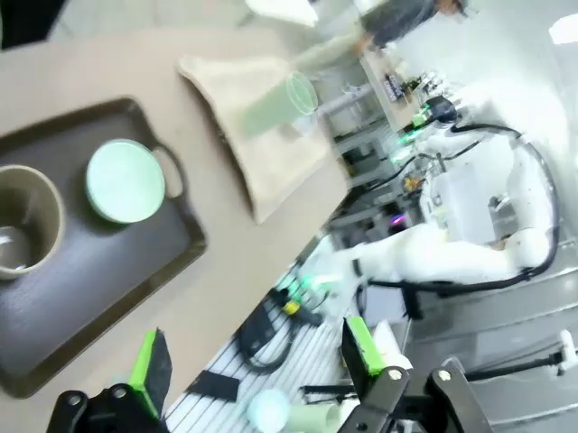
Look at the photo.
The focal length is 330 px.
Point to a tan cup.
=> 27,221
